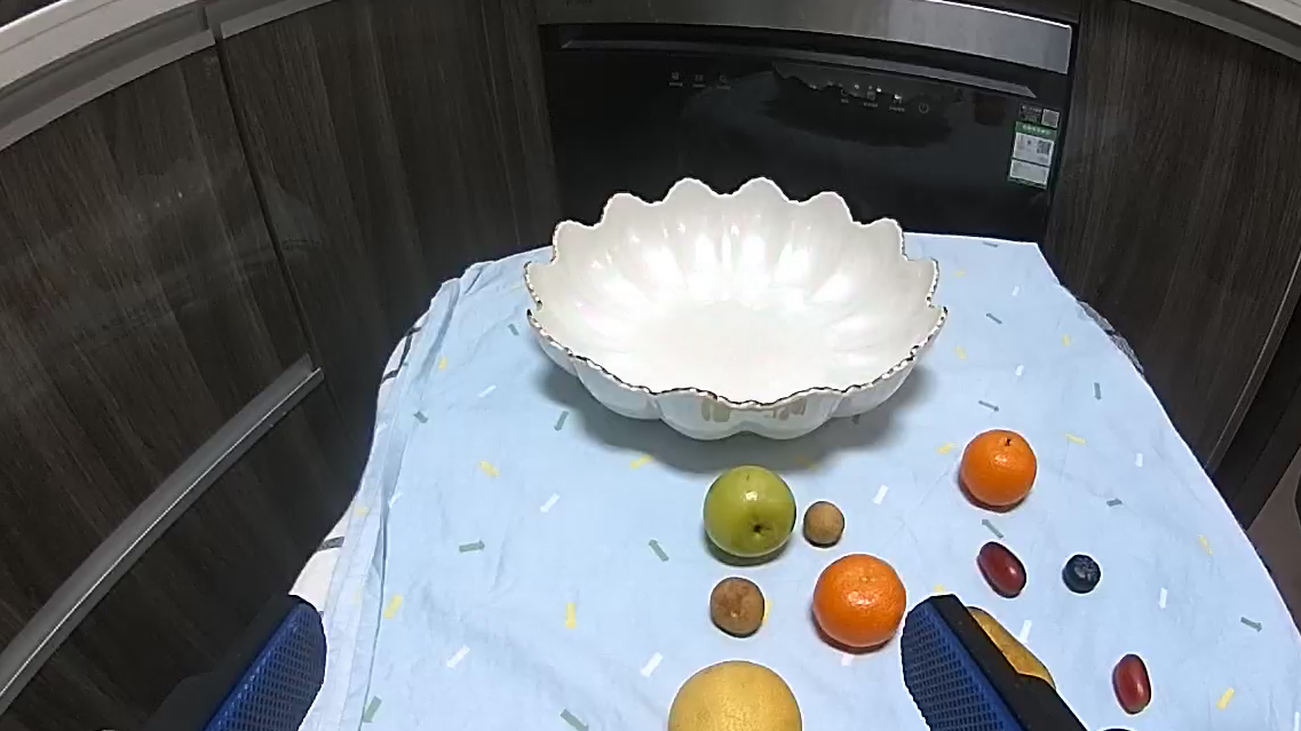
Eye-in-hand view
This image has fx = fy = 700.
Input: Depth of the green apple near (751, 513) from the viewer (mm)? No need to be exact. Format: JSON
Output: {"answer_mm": 342}
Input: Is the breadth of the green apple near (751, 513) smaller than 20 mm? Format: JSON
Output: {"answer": false}
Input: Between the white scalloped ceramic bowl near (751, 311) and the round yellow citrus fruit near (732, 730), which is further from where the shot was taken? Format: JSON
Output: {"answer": "white scalloped ceramic bowl"}
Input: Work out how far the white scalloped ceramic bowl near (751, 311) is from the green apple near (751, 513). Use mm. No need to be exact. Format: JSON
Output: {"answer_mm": 228}
